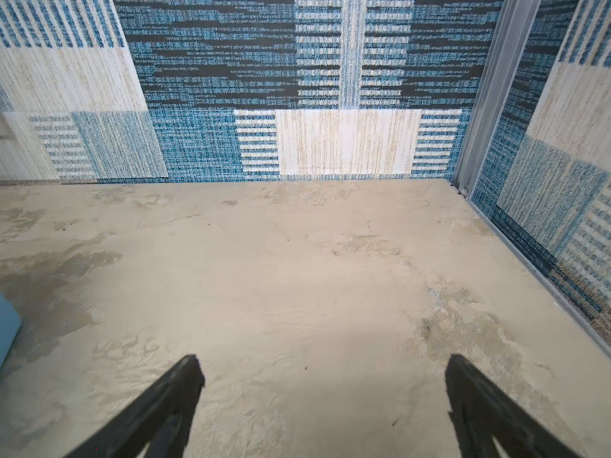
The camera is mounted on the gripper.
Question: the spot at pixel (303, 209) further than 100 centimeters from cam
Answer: No

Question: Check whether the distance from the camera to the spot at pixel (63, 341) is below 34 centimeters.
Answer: Yes

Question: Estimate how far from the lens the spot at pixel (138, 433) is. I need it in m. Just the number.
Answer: 0.068

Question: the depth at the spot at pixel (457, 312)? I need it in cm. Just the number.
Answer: 23.9

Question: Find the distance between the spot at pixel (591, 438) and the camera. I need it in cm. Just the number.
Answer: 16.0

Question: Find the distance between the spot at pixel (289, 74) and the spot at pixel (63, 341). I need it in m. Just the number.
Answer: 0.412

